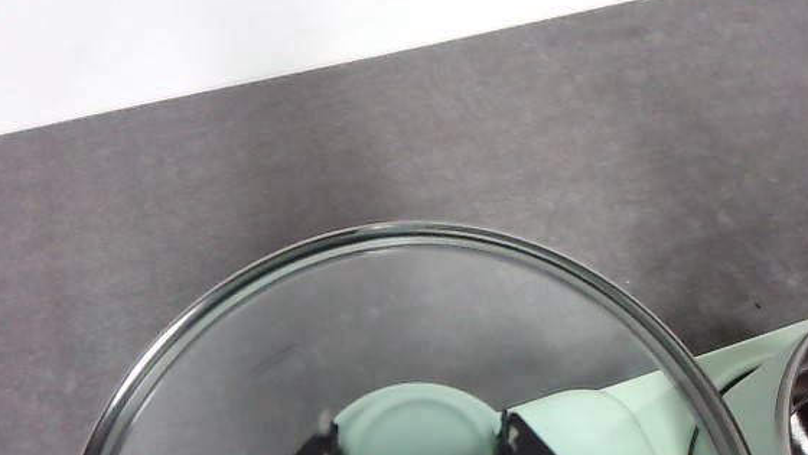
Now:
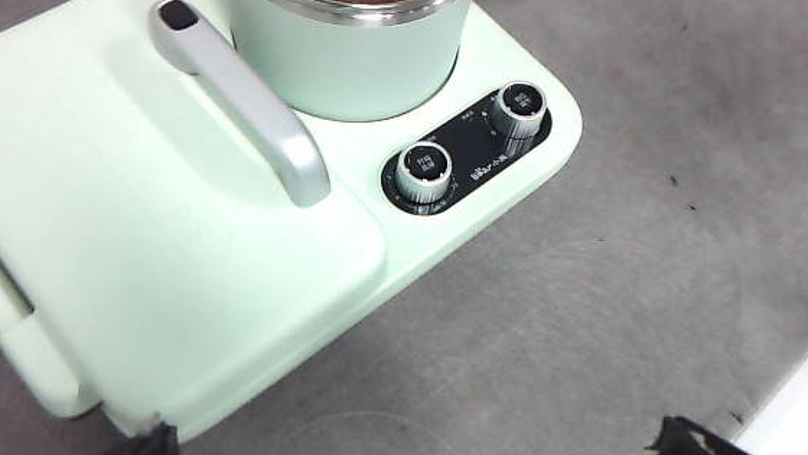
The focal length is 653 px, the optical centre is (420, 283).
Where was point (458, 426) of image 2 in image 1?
out of view
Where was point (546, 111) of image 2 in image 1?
out of view
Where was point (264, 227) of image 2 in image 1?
out of view
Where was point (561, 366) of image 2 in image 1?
out of view
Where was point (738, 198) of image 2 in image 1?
out of view
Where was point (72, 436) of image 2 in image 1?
out of view
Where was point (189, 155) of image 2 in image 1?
out of view
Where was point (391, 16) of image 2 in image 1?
out of view
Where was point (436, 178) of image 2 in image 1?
out of view
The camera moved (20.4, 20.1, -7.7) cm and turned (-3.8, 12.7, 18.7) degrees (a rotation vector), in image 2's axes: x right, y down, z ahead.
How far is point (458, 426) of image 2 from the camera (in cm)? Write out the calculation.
Same point in image 1: out of view, so can't triangulate
Depth by eye ≈ 40.8 cm
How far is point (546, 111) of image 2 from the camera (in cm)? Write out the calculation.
Same point in image 1: out of view, so can't triangulate
Depth by eye ≈ 44.2 cm
